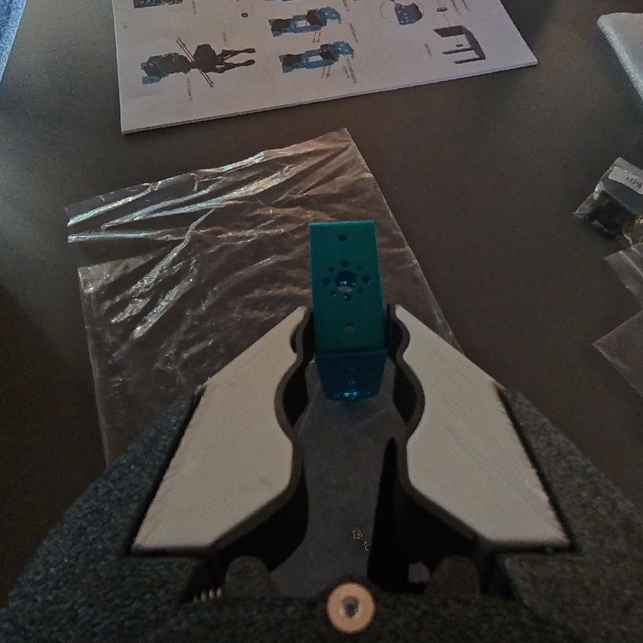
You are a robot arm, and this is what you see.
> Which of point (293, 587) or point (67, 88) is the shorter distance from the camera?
point (293, 587)
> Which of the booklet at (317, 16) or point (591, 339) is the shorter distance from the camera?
point (591, 339)
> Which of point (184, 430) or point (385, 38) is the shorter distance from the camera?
point (184, 430)
